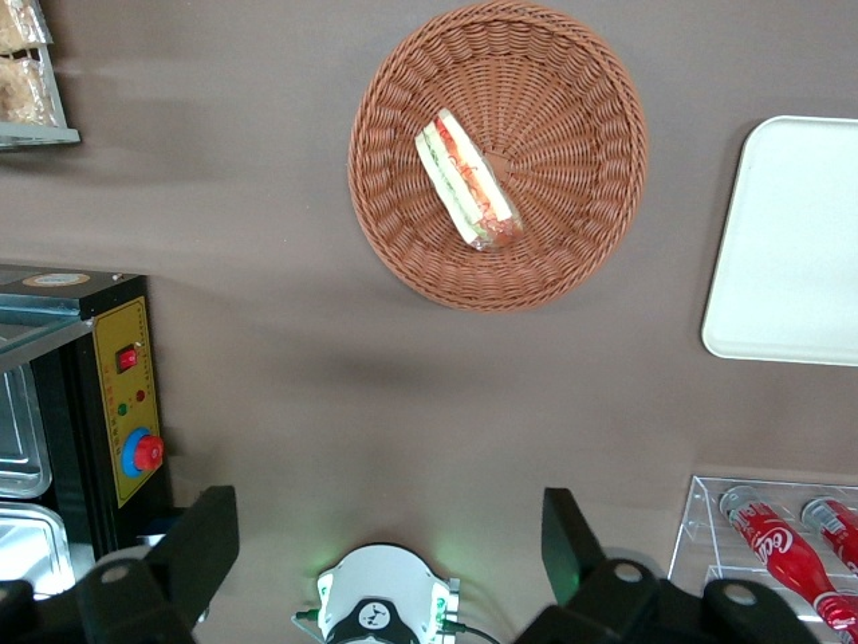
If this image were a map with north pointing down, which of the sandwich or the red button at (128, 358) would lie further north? the red button
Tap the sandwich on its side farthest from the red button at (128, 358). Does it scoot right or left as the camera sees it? left
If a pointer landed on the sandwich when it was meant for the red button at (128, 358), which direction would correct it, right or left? left
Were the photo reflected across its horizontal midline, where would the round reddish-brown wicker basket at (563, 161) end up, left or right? right
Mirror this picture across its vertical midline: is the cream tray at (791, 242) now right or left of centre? left
